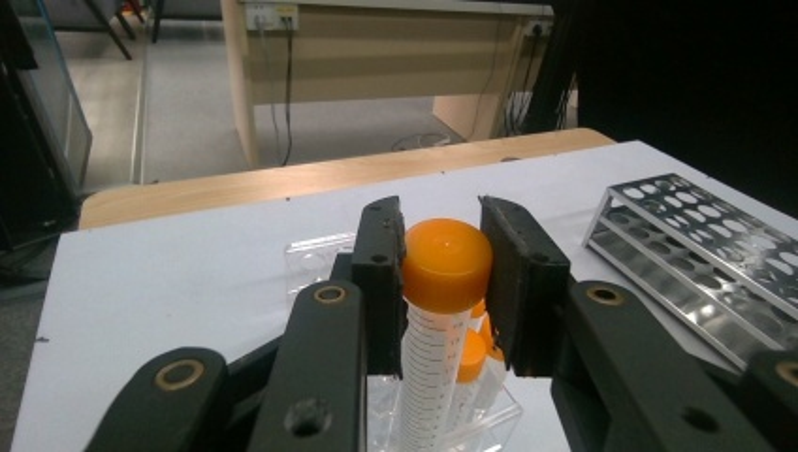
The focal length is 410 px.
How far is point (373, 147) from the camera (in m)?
2.022
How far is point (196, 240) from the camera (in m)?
0.375
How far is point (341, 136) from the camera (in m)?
2.089
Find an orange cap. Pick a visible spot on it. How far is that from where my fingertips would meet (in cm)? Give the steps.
Where the fingertips would meet: at (435, 233), depth ≈ 11.2 cm
Orange cap: at (450, 255), depth ≈ 9.5 cm
Forward = object depth − fingertip depth = 9.5 − 11.2 = -1.7 cm
Right of the fingertips ≈ 0.2 cm
Down from the fingertips ≈ 0.5 cm
Total distance = √(forward² + right² + down²) = √((-1.7)² + 0.2² + 0.5²) = 1.8 cm
